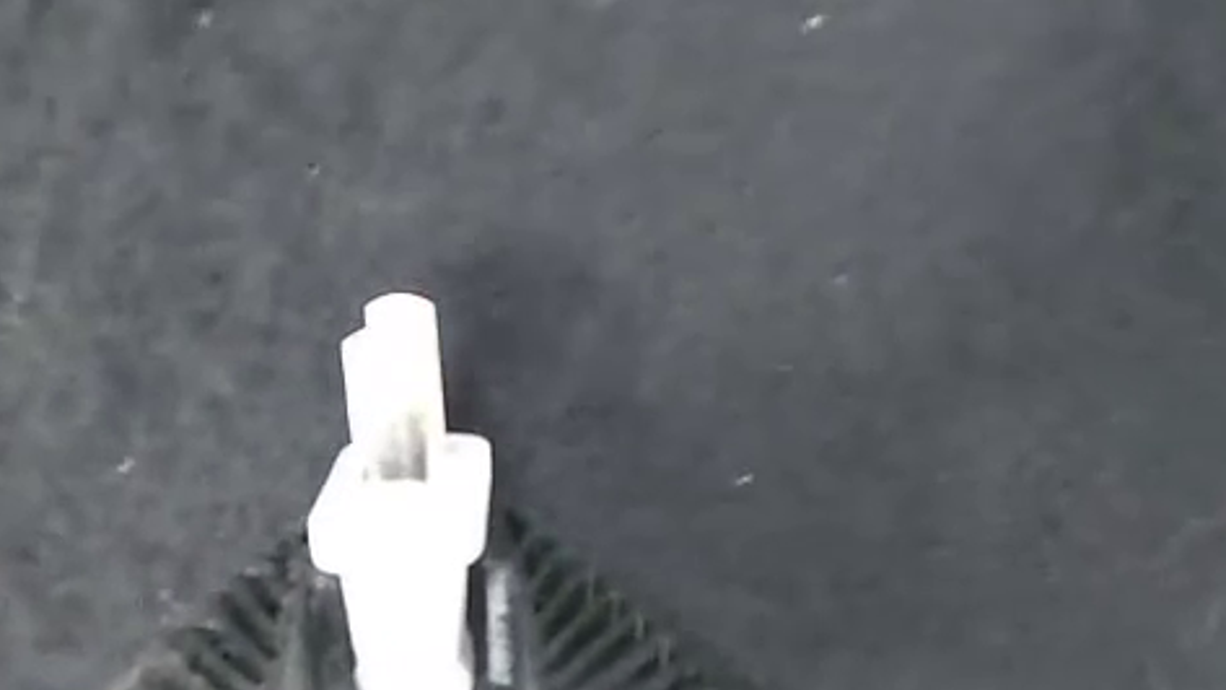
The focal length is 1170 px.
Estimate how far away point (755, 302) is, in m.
0.122
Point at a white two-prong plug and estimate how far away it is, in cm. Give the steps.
Position in the image: (408, 649)
Edges: (320, 571), (467, 584)
Size in pixels = sqrt((467 - 320)^2 + (584 - 571)^2) = 148 px
Real size: about 1.4 cm
Distance from the camera = focal length * real size / size in pixels = 1170 * 1.4 / 148 = 11.1 cm
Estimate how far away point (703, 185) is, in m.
0.118
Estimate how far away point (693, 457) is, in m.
0.127
